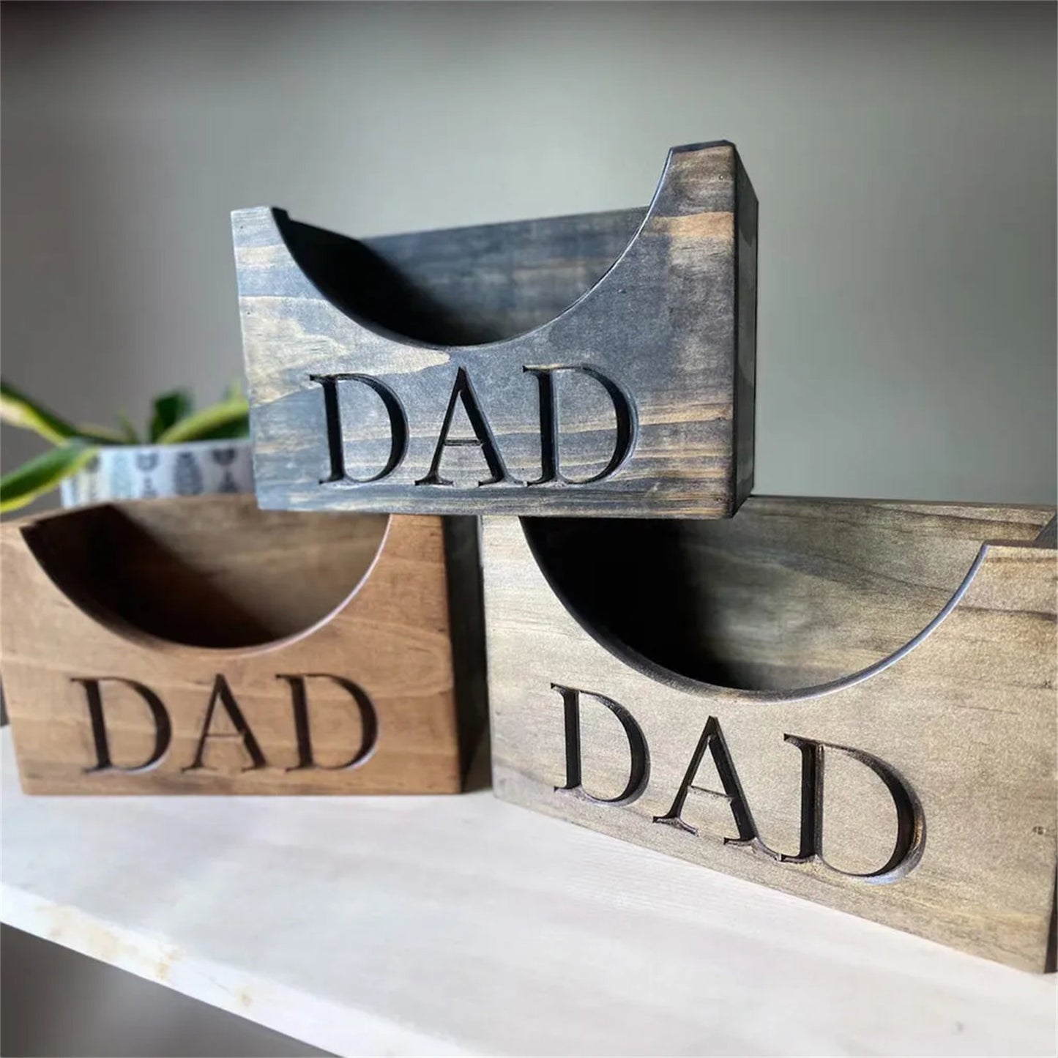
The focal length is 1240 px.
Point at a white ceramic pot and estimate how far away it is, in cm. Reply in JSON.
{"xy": [161, 471], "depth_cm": 62.9}
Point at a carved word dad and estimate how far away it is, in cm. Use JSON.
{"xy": [735, 791], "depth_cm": 46.4}
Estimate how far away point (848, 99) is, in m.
0.704
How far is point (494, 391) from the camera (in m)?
0.477
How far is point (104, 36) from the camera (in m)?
0.833
